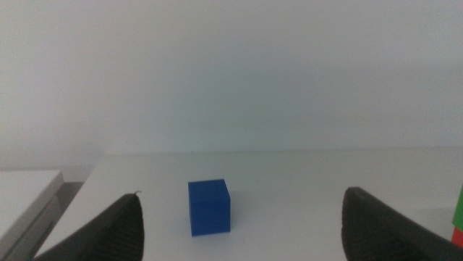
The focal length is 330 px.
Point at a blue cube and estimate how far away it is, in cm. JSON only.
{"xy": [207, 192], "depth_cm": 42.2}
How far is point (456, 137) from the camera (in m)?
0.673
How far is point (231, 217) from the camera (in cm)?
46.1
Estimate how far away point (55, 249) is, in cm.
8.2
